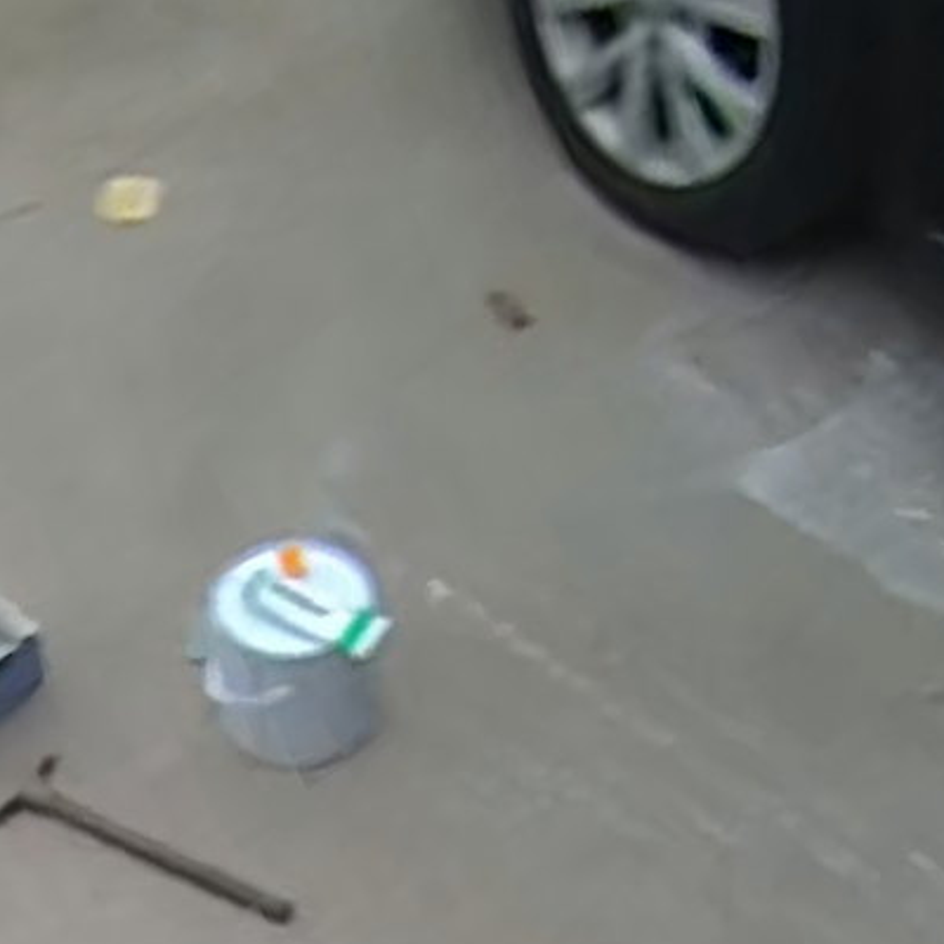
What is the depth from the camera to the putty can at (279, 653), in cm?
171.4
